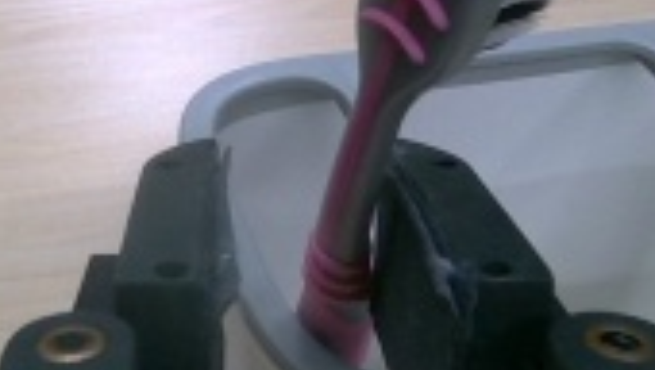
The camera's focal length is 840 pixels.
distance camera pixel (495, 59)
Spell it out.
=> eighteen centimetres
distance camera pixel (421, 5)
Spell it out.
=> eight centimetres
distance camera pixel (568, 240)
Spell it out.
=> twenty-four centimetres
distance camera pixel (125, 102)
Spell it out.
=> thirty-one centimetres
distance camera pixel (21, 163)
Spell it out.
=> twenty-eight centimetres
